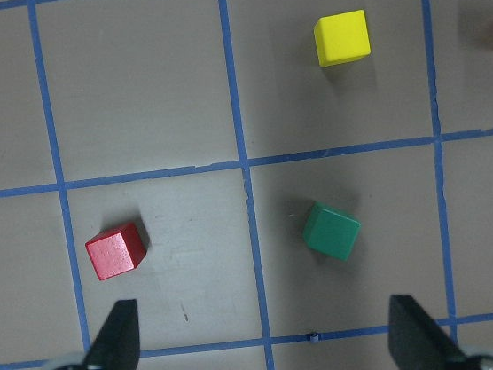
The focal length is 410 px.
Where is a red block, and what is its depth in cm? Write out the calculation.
Pixel: (116, 250)
Edges: (91, 260), (141, 241)
Apparent size = sqrt((141 - 91)^2 + (260 - 241)^2) = 53 px
Physical size ≈ 6.4 cm
Distance from the camera = focal length * physical size / apparent size = 410 * 6.4 / 53 = 49.5 cm
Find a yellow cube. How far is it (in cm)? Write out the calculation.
Pixel: (341, 33)
Edges: (316, 43), (367, 33)
Apparent size = sqrt((367 - 316)^2 + (43 - 33)^2) = 52 px
Physical size ≈ 5.6 cm
Distance from the camera = focal length * physical size / apparent size = 410 * 5.6 / 52 = 44.2 cm
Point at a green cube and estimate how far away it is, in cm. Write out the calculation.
Pixel: (331, 232)
Edges: (322, 252), (339, 210)
Apparent size = sqrt((339 - 322)^2 + (252 - 210)^2) = 45 px
Physical size ≈ 5.2 cm
Distance from the camera = focal length * physical size / apparent size = 410 * 5.2 / 45 = 47.4 cm
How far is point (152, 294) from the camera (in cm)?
54.1
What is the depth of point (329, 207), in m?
0.51
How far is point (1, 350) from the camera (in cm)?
55.5
